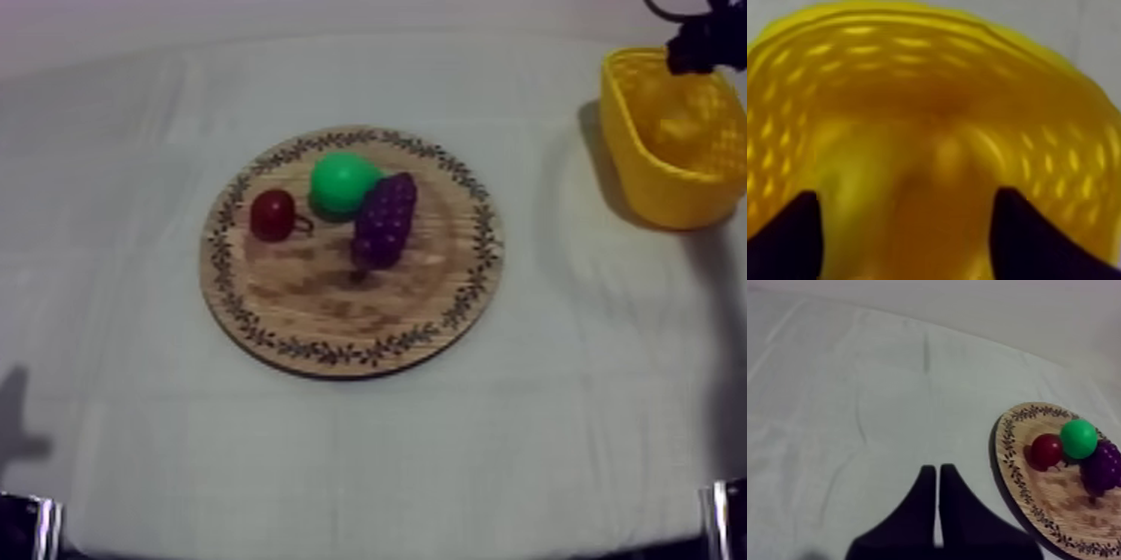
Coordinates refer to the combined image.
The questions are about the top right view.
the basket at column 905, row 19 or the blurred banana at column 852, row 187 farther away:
The blurred banana
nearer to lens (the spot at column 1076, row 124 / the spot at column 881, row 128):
The spot at column 1076, row 124
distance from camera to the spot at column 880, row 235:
26.7 centimetres
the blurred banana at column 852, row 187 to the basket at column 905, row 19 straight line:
11.8 centimetres
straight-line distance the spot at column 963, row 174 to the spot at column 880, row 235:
6.2 centimetres
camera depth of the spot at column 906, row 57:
22.1 centimetres
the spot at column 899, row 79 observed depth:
23.9 centimetres
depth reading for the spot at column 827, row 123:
26.2 centimetres
